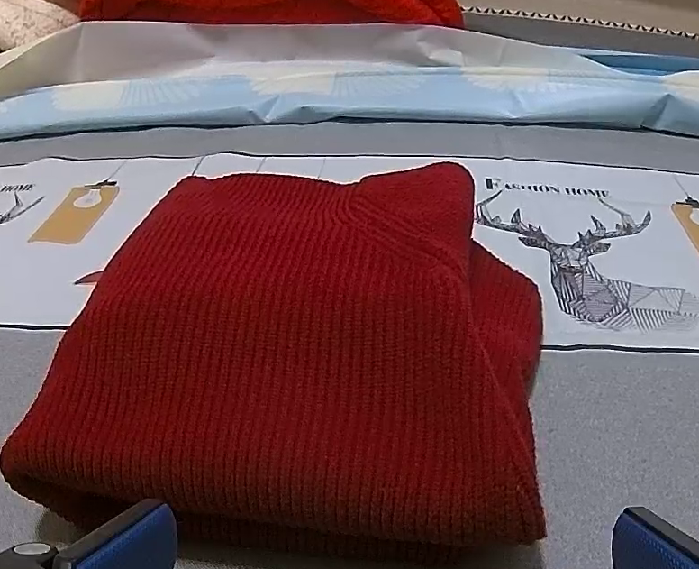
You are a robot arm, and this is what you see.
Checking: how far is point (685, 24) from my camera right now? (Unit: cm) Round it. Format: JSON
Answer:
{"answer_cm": 128}
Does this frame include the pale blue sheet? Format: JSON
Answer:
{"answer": true}
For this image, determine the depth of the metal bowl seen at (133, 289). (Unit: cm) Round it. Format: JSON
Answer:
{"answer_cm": null}
